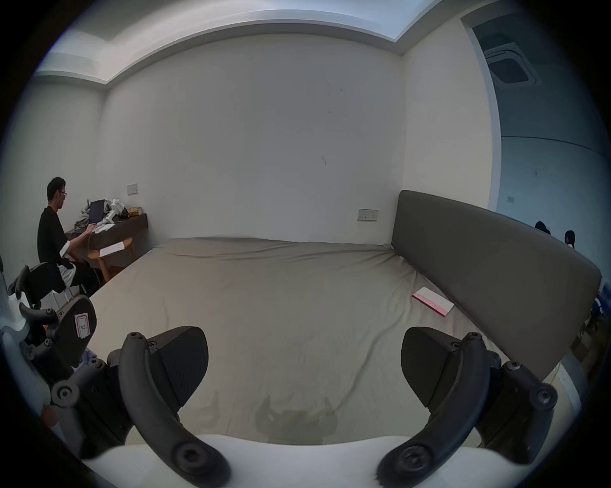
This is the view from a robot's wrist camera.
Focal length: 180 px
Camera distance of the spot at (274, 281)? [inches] Maybe 35.5 inches.
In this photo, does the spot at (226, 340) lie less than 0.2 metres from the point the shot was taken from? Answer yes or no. no
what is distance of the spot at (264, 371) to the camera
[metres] It's 0.439 metres away.
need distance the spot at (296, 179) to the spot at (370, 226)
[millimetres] Roughly 719 millimetres in a straight line.
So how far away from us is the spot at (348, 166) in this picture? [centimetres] Looks like 126.5 centimetres.
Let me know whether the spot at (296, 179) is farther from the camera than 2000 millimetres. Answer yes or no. no
